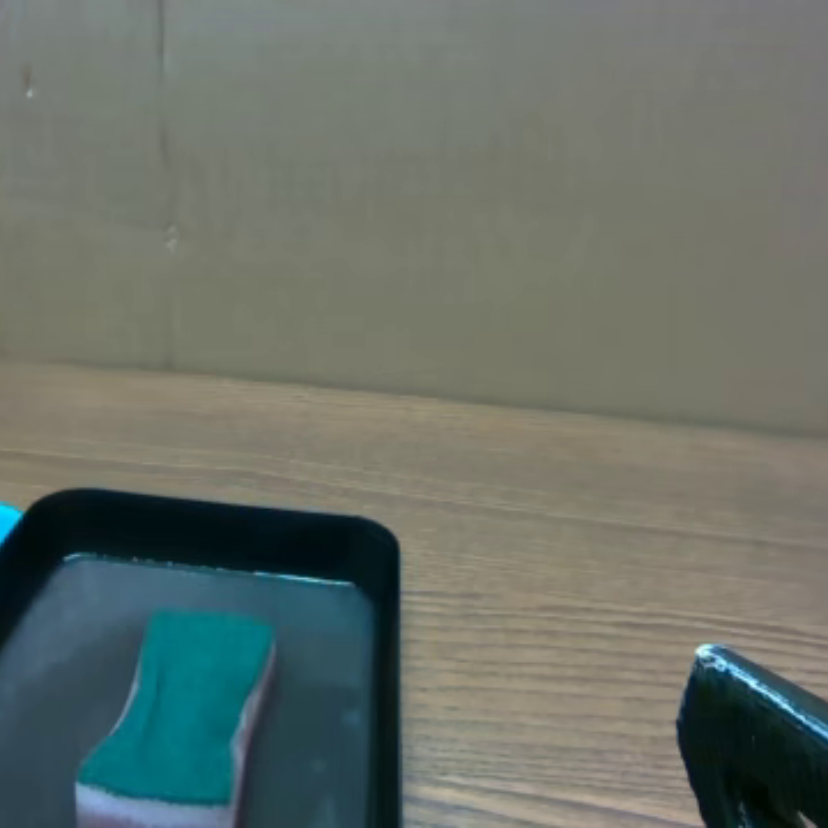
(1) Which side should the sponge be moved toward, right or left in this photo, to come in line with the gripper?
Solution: right
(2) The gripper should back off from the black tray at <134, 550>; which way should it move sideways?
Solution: right
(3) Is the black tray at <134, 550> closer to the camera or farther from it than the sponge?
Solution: farther
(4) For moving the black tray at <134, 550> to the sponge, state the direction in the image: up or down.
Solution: down
